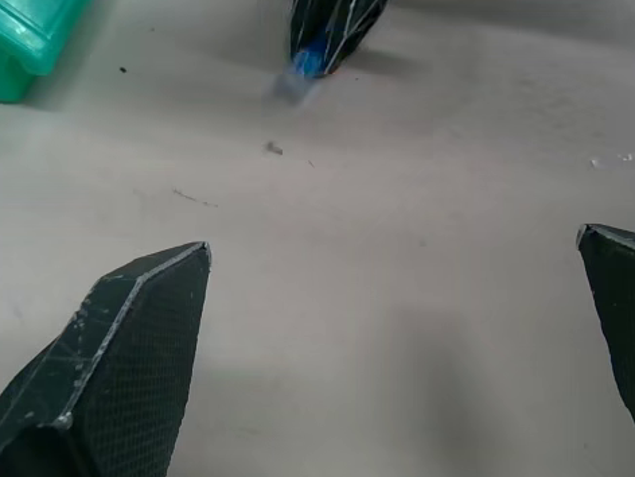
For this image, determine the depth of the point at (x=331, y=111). ~7.5in.
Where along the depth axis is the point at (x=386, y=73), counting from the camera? ~7.8in.
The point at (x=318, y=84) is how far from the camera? ~7.7in.
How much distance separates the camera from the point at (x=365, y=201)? ~6.5in.
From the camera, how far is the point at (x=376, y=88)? ~7.7in.
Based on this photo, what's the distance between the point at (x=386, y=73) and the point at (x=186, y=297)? ~5.4in.
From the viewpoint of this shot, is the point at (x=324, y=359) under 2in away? No.
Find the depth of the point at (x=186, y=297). ~3.6in.
